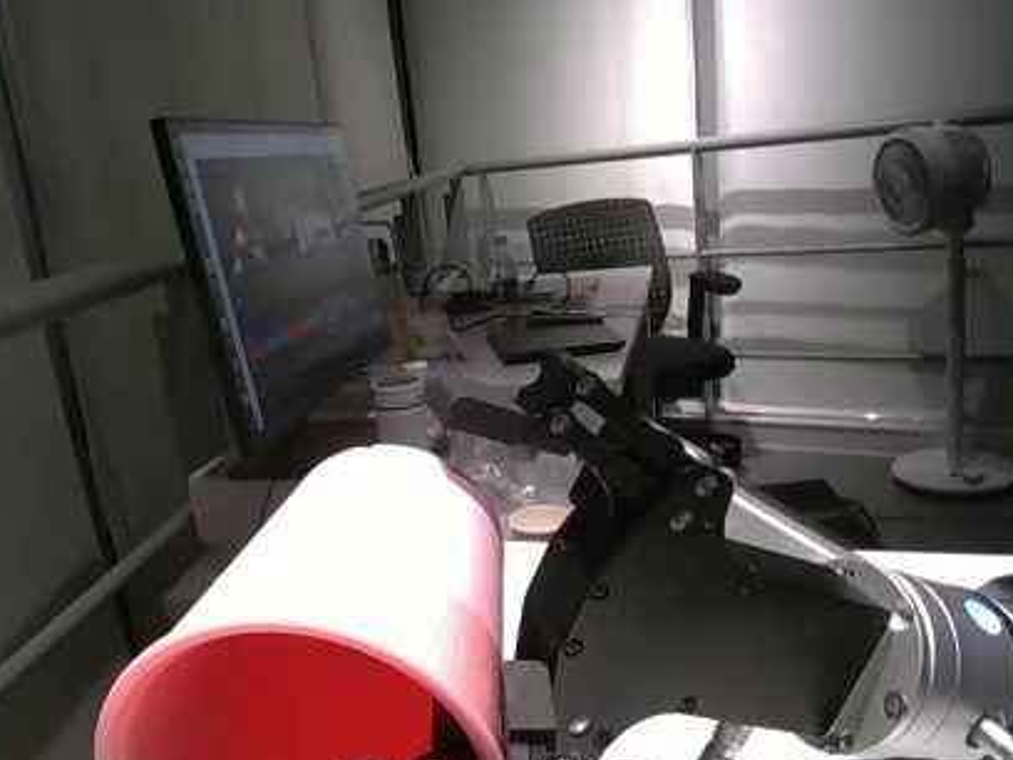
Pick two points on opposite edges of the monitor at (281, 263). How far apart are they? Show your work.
True size ≈ 36.3 cm
Edge pixels: (246, 125), (317, 402)
Apparent size = √((317 − 246)² + (402 − 125)²) = 286 px
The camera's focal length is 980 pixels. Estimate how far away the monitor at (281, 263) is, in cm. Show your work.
Depth = focal length × true size ÷ apparent size = 980 × 36.3 ÷ 286 = 124.4 cm
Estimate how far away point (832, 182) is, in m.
3.002
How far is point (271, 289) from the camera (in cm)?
119.9
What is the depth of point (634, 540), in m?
0.241
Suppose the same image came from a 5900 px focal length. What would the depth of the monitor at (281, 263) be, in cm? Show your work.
Depth = focal length × true size ÷ apparent size = 5900 × 36.3 ÷ 286 = 748.8 cm
